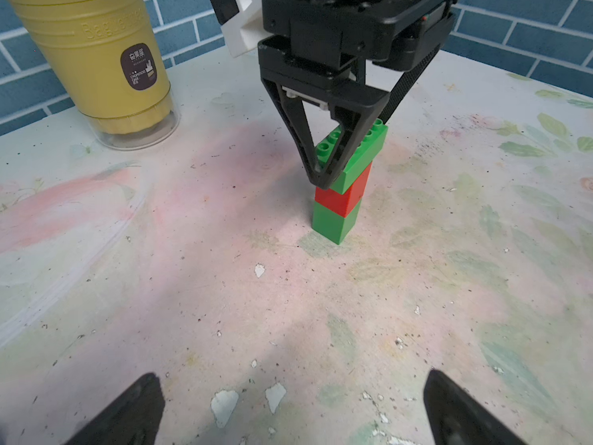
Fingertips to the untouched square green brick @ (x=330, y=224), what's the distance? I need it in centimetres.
~16.1 cm.

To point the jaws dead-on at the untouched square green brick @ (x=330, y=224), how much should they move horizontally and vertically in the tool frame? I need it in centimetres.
3.5 cm right; 2.5 cm down.

